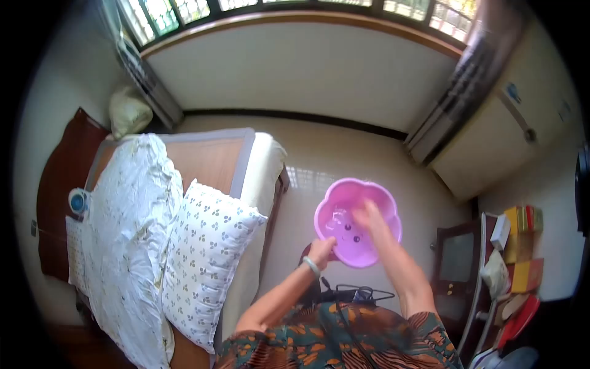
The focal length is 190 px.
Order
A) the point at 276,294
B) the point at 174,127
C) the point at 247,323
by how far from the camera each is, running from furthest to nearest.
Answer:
the point at 174,127, the point at 276,294, the point at 247,323

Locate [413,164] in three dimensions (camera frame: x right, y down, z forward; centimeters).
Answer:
(94.8, -21.0, 142.3)

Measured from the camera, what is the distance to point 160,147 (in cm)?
97.2

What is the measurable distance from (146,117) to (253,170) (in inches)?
62.14

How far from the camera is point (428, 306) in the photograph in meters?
0.258

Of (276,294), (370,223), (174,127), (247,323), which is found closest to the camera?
(247,323)

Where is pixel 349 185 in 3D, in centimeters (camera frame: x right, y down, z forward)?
(14.6, -0.8, 59.0)

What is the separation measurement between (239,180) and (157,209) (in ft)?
1.766

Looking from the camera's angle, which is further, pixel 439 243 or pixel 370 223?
pixel 439 243

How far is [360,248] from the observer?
568 mm

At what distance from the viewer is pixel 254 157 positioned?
860mm

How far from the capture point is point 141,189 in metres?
0.886

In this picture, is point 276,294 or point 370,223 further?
point 370,223

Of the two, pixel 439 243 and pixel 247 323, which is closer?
pixel 247 323

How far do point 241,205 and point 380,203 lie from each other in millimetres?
494

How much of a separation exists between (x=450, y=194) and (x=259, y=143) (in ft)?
4.862

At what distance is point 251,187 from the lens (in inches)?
32.07

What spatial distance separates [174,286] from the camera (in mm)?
552

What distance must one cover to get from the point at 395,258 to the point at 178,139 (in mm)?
1267

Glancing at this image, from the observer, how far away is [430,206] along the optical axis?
135.2 cm

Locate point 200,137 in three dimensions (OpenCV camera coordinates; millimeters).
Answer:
(-617, -306, 978)

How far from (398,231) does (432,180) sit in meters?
1.162

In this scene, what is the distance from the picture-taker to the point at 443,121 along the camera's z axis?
948 mm
